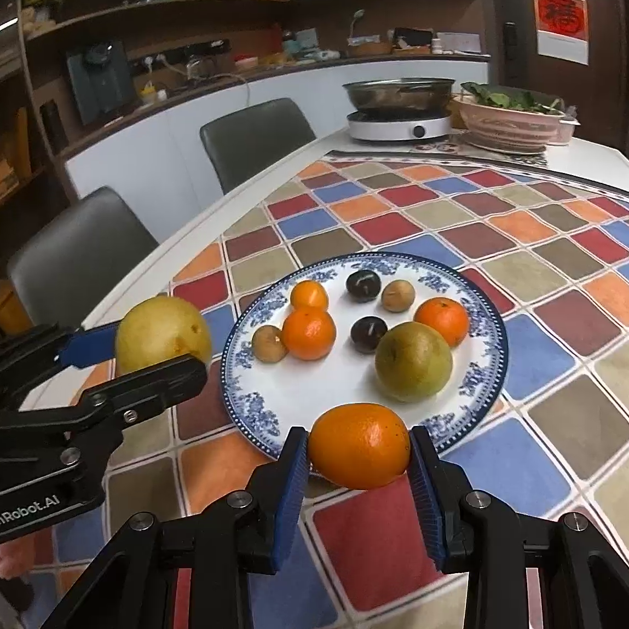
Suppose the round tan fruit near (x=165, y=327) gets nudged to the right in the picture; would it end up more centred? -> yes
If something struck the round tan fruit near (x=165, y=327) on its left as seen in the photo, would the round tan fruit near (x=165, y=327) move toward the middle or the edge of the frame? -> the middle
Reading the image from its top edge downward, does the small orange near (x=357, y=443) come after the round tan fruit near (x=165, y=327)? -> yes
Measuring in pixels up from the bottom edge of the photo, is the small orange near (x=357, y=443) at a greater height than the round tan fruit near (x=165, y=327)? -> no
